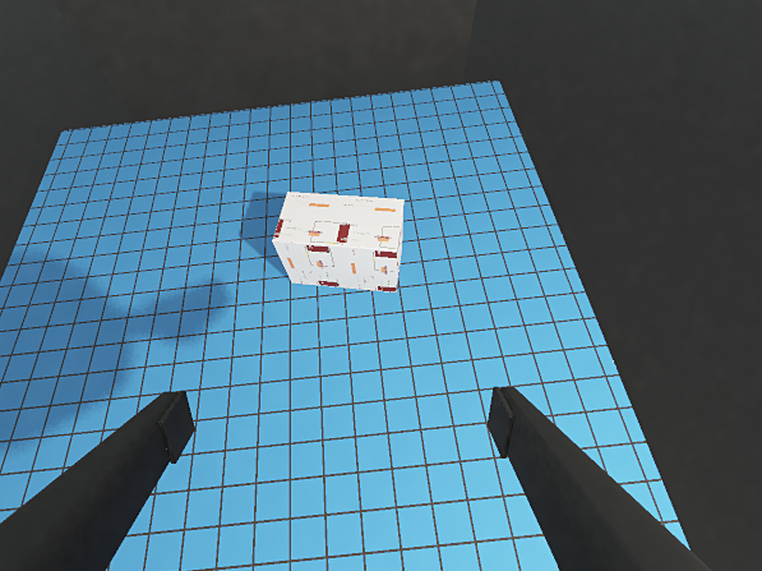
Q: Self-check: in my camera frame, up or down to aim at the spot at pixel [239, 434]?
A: down
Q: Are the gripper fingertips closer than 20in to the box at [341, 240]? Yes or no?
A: Yes.
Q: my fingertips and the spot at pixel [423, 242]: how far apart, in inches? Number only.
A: 13.6
